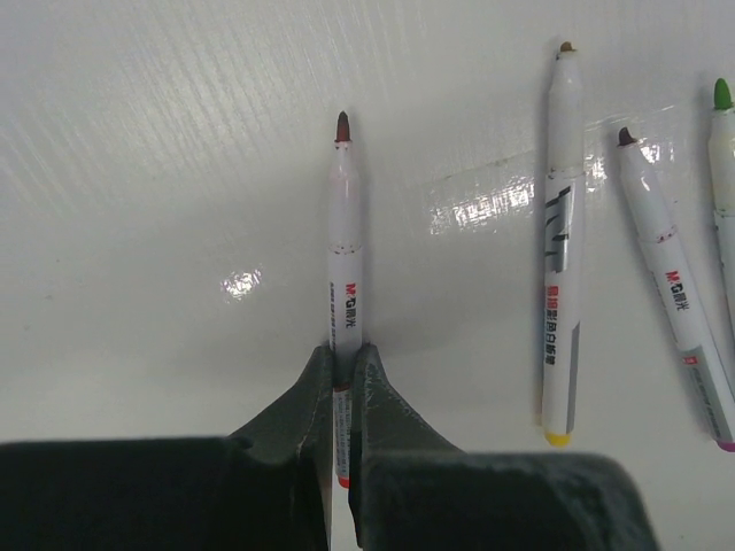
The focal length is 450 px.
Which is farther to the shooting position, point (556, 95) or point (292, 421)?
point (556, 95)

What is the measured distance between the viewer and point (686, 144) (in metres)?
0.116

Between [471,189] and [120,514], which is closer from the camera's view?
[120,514]

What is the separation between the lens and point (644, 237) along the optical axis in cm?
12.4

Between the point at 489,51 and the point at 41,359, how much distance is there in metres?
0.169

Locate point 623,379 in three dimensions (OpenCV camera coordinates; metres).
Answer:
(0.087, 0.035, 0.154)

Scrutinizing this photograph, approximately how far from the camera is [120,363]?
0.494 feet

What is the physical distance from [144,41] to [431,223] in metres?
0.084

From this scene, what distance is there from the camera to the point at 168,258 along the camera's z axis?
0.132 m

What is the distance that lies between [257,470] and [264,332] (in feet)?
0.352

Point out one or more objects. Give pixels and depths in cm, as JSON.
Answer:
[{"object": "red-tipped pen", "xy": [345, 242], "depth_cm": 12.1}]

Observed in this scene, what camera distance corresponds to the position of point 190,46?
10.5 centimetres

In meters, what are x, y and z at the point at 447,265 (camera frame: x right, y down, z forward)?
(0.022, -0.004, 0.133)

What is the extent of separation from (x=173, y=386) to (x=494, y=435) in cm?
11.8

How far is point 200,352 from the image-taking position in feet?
0.487

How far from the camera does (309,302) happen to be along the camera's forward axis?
0.456 feet

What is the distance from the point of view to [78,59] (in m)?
0.106
